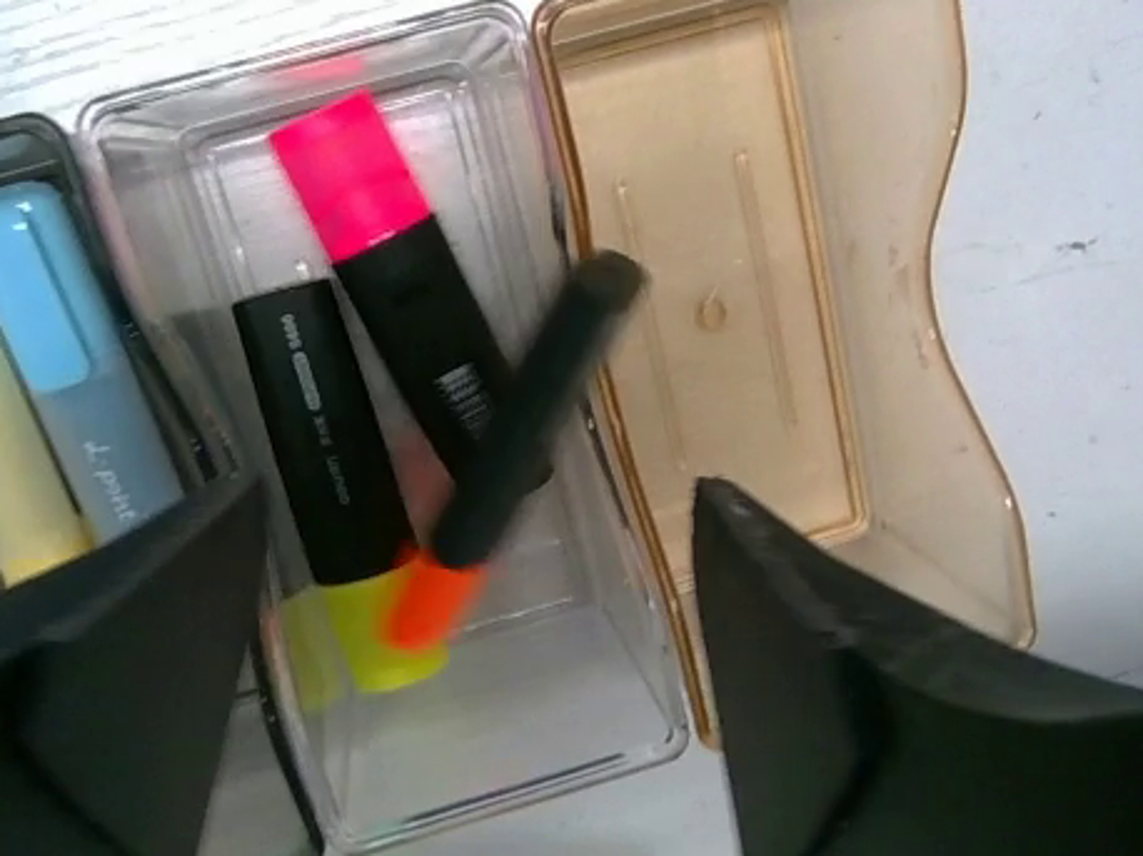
### Would a 40 mm slot accommodate the orange cap widthwise?
A. Yes B. No
A. Yes

### Depth to the amber bin, please.
A. 507 mm B. 119 mm C. 245 mm D. 58 mm
C. 245 mm

### Tell me the distance from the viewpoint to the marker seen at [16, 230].
A. 211 mm B. 431 mm C. 617 mm D. 302 mm
A. 211 mm

